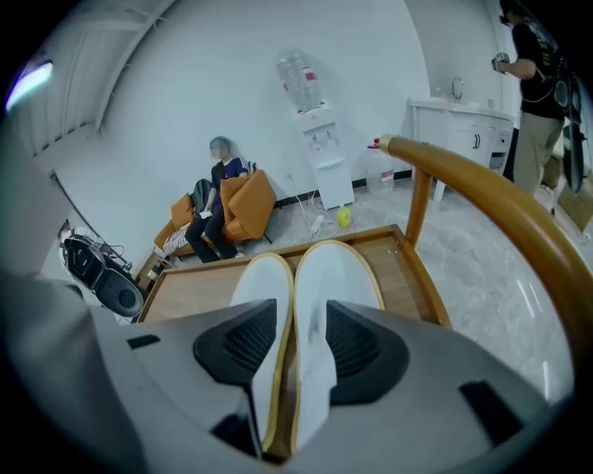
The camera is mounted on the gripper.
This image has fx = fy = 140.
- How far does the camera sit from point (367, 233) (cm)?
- 20.3 cm
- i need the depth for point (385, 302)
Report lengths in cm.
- 14.1 cm
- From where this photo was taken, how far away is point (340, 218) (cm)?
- 108.3 cm
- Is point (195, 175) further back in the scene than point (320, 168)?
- yes
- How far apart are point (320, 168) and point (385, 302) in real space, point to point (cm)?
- 109.7 cm
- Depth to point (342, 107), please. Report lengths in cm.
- 89.1 cm
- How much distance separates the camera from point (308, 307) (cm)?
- 15.9 cm
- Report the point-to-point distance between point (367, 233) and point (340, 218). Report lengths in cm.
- 91.4 cm
